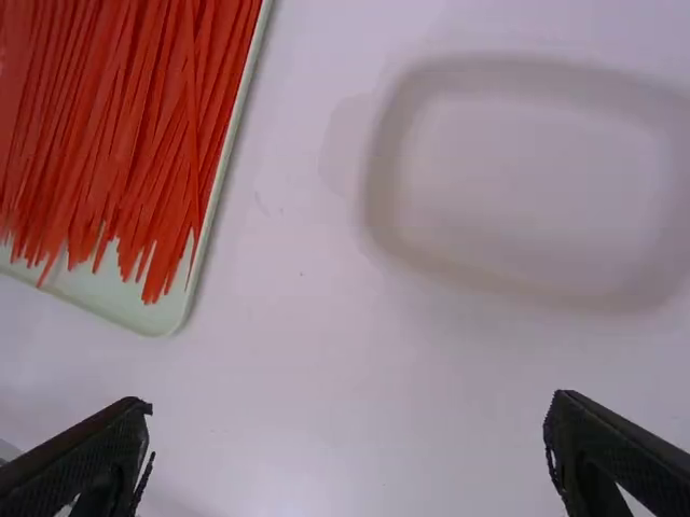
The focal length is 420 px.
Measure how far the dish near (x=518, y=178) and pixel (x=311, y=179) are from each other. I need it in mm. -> 139
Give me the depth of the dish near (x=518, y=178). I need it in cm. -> 26.7
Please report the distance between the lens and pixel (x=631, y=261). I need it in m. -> 0.249
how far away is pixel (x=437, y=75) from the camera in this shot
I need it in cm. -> 27.9
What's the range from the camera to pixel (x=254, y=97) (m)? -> 0.313
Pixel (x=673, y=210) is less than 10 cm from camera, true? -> no
